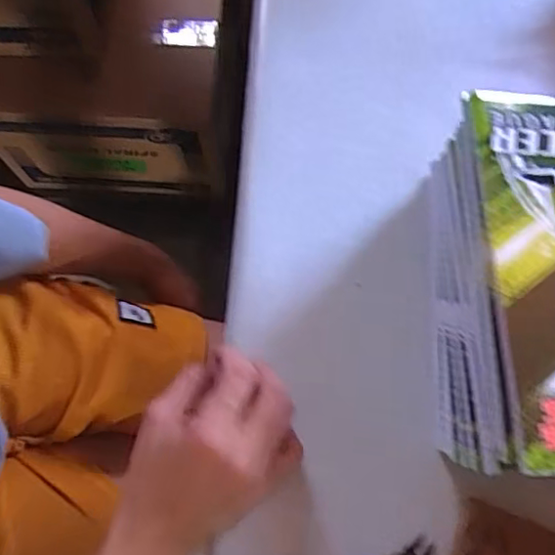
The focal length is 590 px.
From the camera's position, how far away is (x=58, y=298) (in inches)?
20.46

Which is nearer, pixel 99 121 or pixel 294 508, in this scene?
pixel 294 508

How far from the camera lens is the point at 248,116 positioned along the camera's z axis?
469mm

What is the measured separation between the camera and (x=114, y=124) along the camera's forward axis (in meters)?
0.941

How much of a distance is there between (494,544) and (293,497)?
119mm

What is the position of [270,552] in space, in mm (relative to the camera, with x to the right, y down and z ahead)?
(-4, 165, 362)

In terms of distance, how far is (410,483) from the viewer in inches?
14.92

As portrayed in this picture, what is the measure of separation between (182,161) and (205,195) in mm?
129

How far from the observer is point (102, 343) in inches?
20.60

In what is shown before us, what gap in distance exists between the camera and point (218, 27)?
3.307 ft

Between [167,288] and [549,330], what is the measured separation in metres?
0.392

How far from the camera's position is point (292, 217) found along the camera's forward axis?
434mm

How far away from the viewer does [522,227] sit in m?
0.305

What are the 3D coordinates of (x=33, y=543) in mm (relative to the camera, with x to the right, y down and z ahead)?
(-192, 210, 478)

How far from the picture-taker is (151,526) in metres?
0.331

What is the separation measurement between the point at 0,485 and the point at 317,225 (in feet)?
1.087

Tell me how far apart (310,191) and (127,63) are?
0.675 metres

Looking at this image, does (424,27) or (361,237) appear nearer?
(361,237)

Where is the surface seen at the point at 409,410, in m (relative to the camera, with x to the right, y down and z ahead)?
(0.087, 0.088, 0.395)

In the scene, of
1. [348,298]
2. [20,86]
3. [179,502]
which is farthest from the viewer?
[20,86]

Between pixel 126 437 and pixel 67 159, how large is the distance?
0.653 meters

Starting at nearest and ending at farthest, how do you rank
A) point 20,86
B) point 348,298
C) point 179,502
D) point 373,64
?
1. point 179,502
2. point 348,298
3. point 373,64
4. point 20,86

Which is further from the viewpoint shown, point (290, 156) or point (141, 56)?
point (141, 56)
